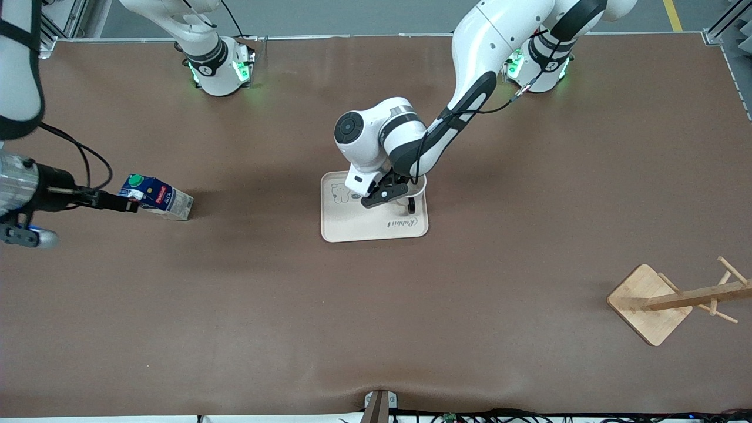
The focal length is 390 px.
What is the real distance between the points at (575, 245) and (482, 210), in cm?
27.1
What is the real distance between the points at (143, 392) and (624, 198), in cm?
140.6
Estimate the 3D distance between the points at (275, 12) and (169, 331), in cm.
214.0
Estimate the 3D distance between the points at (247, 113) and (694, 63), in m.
1.507
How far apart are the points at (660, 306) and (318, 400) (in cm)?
88.8
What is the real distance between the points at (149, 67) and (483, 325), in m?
1.363
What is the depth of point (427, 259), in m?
1.076
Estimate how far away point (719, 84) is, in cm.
127.8
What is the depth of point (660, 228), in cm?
110.1
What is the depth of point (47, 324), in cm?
103.8
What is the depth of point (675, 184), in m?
1.143
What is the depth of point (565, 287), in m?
1.042
